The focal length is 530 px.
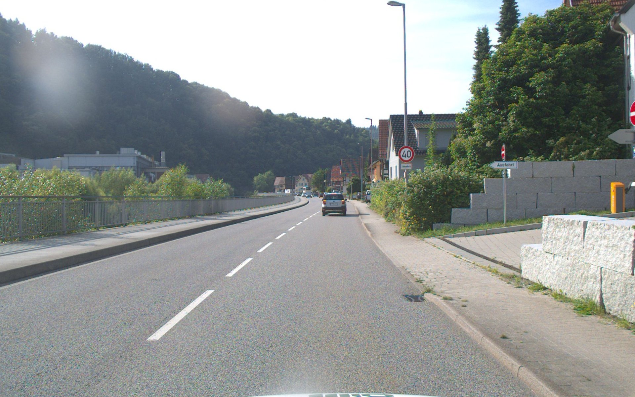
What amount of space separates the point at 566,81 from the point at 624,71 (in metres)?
1.93

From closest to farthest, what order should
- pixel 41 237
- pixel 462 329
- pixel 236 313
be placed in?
pixel 462 329 → pixel 236 313 → pixel 41 237

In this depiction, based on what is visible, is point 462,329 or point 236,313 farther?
point 236,313

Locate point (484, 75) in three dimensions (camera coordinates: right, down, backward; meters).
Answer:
(6.54, -4.64, -21.66)

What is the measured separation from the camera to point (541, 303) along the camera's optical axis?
23.1ft

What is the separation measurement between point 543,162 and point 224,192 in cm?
2470

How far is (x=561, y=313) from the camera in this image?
651 centimetres

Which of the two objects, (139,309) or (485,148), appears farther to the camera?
(485,148)

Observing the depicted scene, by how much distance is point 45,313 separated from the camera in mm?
6867

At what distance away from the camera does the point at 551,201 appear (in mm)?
17889

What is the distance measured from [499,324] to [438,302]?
1690 millimetres

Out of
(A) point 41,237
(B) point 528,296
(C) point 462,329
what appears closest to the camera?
(C) point 462,329

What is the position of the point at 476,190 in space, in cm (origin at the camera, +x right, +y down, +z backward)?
(544, -18, -1893)

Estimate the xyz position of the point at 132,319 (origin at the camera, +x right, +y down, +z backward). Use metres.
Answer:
(-2.31, 1.44, -6.50)

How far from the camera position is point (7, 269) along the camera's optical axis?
946 centimetres

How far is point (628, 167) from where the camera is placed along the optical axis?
17505 millimetres

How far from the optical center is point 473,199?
18337 millimetres

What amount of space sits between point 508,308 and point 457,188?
12649 mm

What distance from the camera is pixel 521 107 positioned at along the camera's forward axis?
19298 millimetres

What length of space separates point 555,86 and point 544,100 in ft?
3.64

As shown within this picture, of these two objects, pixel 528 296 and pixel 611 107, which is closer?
pixel 528 296

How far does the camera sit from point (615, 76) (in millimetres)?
19632

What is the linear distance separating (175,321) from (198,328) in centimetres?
48
